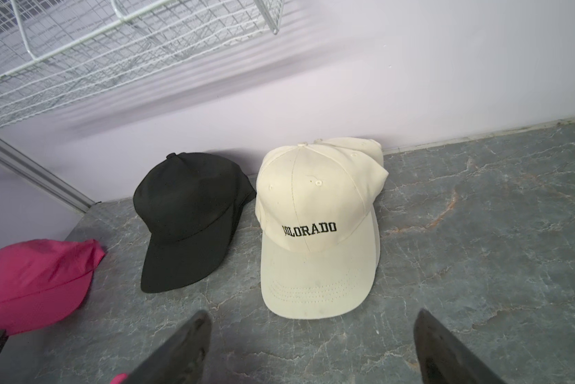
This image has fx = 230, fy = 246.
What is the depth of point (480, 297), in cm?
25.9
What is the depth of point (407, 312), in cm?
27.2
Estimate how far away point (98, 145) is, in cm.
52.0
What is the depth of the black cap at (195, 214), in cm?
36.5
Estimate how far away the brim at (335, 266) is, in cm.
32.9
